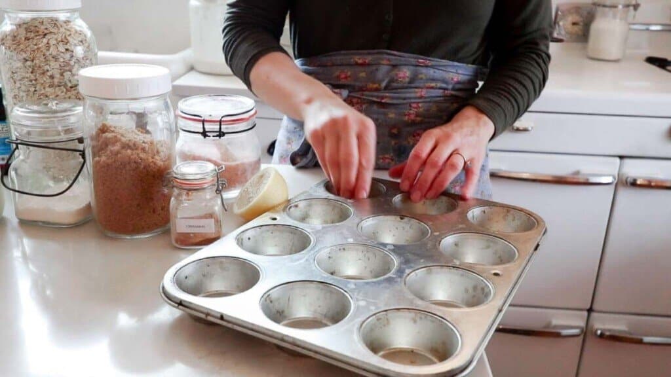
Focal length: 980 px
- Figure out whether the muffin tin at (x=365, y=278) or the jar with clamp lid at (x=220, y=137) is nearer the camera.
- the muffin tin
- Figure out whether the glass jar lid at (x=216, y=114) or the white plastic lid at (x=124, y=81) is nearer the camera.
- the white plastic lid
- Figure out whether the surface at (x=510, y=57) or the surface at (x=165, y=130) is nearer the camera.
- the surface at (x=165, y=130)
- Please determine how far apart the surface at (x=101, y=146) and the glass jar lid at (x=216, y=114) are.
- 15.9 cm
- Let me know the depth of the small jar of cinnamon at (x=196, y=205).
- 93.1 cm
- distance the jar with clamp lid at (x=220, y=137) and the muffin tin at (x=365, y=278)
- 27.1 cm
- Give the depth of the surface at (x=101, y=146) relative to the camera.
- 94.0 cm
